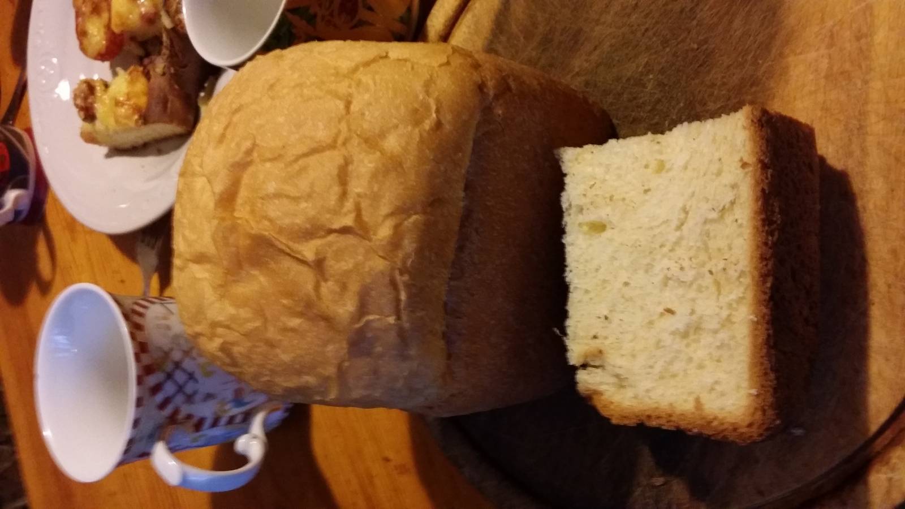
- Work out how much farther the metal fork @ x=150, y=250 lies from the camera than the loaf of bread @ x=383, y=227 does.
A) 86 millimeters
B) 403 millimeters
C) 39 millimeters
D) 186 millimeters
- D)
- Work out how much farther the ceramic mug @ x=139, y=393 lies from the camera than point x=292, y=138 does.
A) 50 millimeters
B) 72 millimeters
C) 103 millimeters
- A)
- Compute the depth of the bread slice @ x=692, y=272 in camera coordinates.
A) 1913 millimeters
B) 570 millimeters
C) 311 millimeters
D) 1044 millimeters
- C)
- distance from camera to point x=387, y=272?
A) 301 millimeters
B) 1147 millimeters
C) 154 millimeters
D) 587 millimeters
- A)
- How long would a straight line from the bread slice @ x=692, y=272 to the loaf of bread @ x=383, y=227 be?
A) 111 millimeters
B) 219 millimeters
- A)
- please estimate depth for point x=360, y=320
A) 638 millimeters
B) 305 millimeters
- B)
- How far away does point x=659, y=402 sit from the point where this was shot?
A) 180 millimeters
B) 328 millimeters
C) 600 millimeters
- B)
